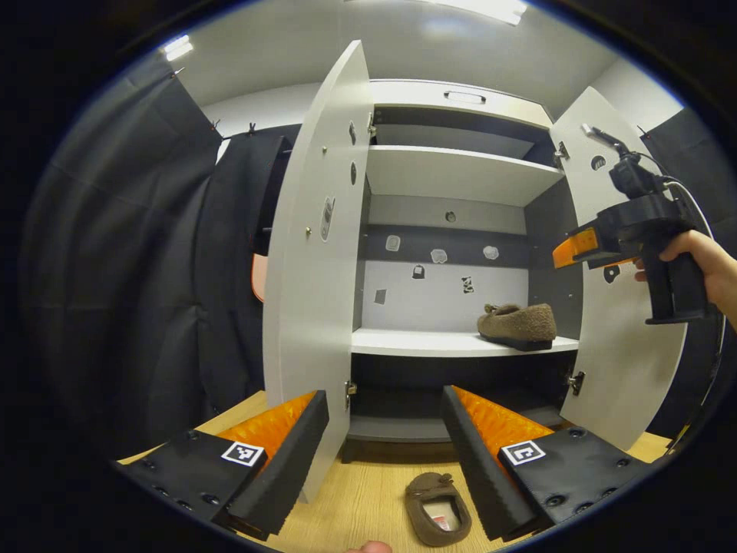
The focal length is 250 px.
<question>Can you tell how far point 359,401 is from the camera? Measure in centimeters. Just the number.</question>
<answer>56.2</answer>
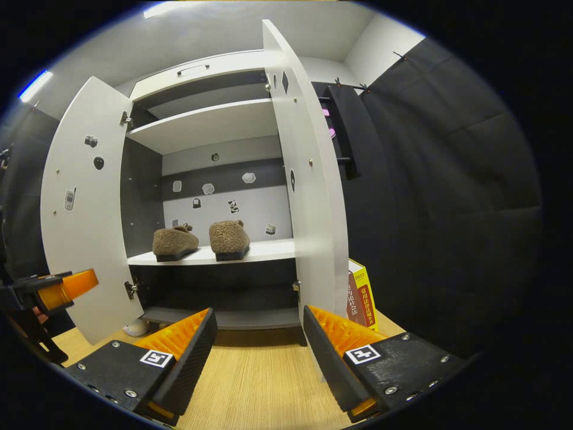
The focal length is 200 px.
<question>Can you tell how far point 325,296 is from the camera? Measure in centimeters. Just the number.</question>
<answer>21.0</answer>
